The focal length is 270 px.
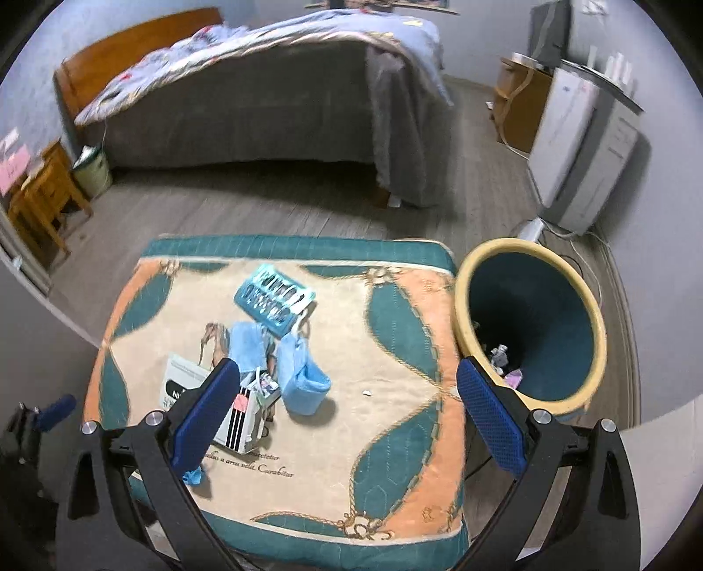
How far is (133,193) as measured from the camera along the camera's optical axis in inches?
37.17

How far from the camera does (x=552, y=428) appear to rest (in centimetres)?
5.5

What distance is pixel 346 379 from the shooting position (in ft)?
0.91

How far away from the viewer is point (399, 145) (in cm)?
59.0

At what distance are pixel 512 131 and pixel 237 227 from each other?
1.41 m

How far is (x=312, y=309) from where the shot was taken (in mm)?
327

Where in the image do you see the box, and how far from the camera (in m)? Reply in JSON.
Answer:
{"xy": [237, 417], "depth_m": 0.225}

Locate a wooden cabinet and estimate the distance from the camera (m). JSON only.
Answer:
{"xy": [514, 106], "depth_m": 0.949}

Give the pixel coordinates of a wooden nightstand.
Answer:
(40, 193)

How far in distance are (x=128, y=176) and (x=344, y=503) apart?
1.73 m

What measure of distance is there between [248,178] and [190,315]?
744mm

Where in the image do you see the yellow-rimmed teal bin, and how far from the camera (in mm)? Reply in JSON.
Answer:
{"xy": [527, 325], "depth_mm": 421}

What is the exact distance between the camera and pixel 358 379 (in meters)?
0.28

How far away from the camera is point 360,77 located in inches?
19.60

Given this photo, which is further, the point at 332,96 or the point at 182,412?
the point at 332,96

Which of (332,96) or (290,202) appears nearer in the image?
(332,96)

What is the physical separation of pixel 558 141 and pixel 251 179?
3.734 feet

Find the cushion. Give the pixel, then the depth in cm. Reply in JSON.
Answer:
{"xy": [396, 439], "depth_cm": 23.3}

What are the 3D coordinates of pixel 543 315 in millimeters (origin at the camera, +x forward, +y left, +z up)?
(383, -345, -50)

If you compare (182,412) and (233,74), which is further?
(233,74)

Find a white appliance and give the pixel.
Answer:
(580,149)

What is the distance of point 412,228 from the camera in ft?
2.43

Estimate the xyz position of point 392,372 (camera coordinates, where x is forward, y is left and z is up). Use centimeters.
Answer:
(27.5, -4.7, -9.1)
